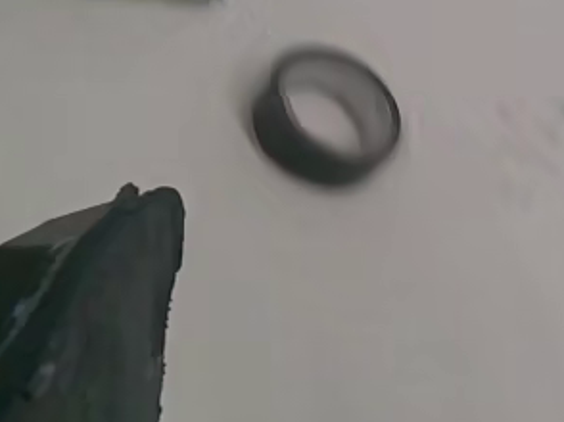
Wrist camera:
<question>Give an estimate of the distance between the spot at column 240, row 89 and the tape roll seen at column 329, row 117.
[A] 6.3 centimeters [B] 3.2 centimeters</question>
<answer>[B] 3.2 centimeters</answer>
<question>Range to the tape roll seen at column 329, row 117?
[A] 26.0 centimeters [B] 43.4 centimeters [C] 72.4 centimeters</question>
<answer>[A] 26.0 centimeters</answer>
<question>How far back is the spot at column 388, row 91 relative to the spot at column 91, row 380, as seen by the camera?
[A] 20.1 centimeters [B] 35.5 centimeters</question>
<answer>[A] 20.1 centimeters</answer>
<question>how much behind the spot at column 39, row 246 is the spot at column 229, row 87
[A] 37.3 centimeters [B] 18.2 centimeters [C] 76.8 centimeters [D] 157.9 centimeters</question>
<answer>[B] 18.2 centimeters</answer>
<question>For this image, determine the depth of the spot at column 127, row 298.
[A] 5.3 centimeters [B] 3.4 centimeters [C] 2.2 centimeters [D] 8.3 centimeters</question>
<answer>[D] 8.3 centimeters</answer>
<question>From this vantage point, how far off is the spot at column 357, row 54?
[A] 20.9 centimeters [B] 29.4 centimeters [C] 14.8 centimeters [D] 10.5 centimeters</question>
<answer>[B] 29.4 centimeters</answer>
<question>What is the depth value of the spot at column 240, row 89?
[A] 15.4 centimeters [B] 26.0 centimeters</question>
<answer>[B] 26.0 centimeters</answer>
